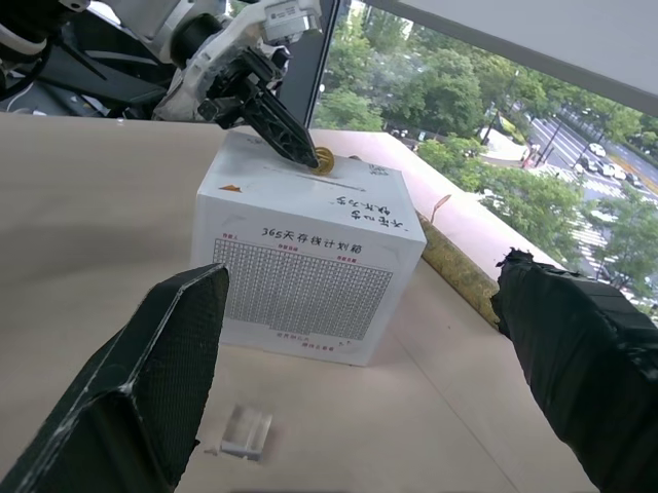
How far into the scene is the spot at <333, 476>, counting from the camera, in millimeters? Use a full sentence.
Relative to the camera, the spot at <333, 476> sits at a depth of 285 millimeters.
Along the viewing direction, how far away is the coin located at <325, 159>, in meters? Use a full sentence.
From the viewpoint of this photo, the coin located at <325, 159> is 0.346 meters away.
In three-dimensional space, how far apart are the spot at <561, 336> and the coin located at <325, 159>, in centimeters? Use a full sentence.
The distance of the spot at <561, 336> from the coin located at <325, 159> is about 28.8 centimeters.
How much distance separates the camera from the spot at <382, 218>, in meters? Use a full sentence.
Along the camera's viewing axis, the spot at <382, 218> is 0.313 meters out.
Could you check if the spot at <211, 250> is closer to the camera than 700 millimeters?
yes
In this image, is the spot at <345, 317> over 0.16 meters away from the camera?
yes
